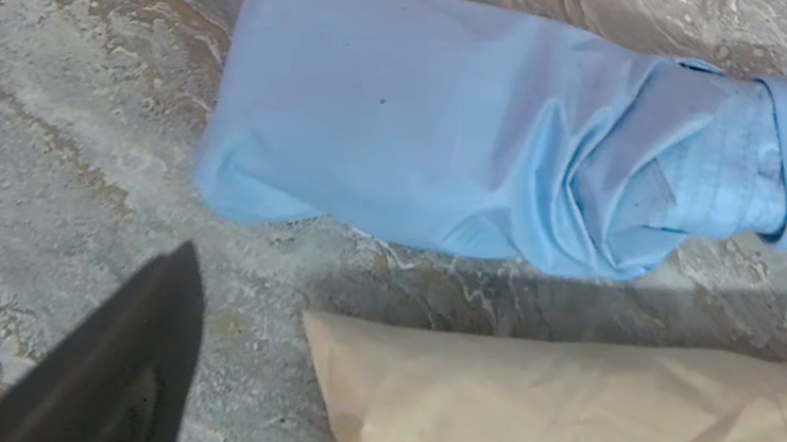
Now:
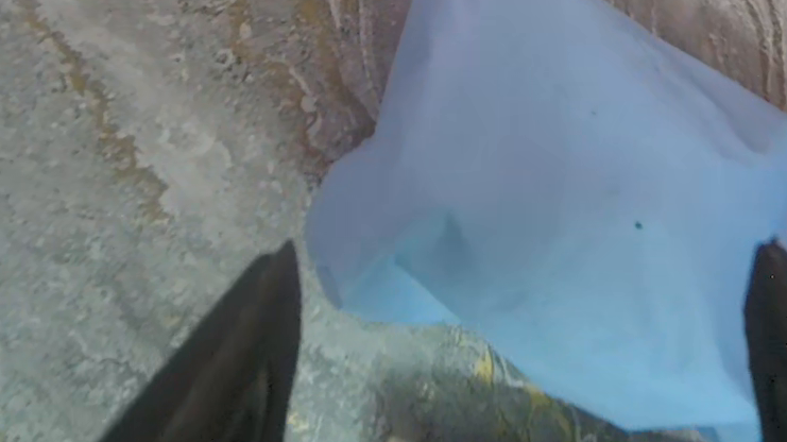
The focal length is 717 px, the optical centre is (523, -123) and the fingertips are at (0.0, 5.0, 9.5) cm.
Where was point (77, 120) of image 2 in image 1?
[62, 166]
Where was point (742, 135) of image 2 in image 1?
[479, 33]
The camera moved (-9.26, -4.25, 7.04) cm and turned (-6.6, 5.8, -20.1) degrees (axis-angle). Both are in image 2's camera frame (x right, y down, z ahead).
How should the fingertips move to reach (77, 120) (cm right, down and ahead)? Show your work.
In image 1: (62, 166)
Lens distortion: small
Without the rotation = (62, 166) rotated by (6.6, -5.8, 20.1) degrees = (-95, -101)
Disparity in y = -101 − 120 = -221 px
Pixels from centre = -101 − (-123) = 22 px
Depth = (focal length × move down − pixels from centre × move ahead) / disparity = (717 × (-4.25) − 22 × 7.04) / (-221) = (-3047.25 − 154.88) / (-221) = -3202.13 / (-221) = 14.5 cm
Right of the camera ≈ -9.0 cm
Down from the camera ≈ 4.6 cm
From the fingertips = (right, down, depth) − fingertips = (-9.0, 4.6, 14.5) − (0.0, 5.0, 9.5) = (-9.0, -0.4, 5.0) cm
Would closing now pinch that exact spot? no
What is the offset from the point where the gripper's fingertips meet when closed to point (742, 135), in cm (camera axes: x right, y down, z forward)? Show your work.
In image 1: (479, 33)
Lens distortion: small
Without the rotation = (479, 33) rotated by (6.6, -5.8, 20.1) degrees = (371, -86)
Disparity in x = 371 − 742 = -371 px
Pixels from centre = 371 − 523 = -152 px
Depth = (focal length × move right − pixels from centre × move ahead) / disparity = (717 × (-9.26) − (-152) × 7.04) / (-371) = (-6639.42 − (-1070.08)) / (-371) = -5569.34 / (-371) = 15.0 cm
Right of the camera ≈ 4.6 cm
Down from the camera ≈ 5.1 cm
From the fingertips = (right, down, depth) − fingertips = (4.6, 5.1, 15.0) − (0.0, 5.0, 9.5) = (4.6, 0.1, 5.5) cm
Would closing now pinch that exact spot? no
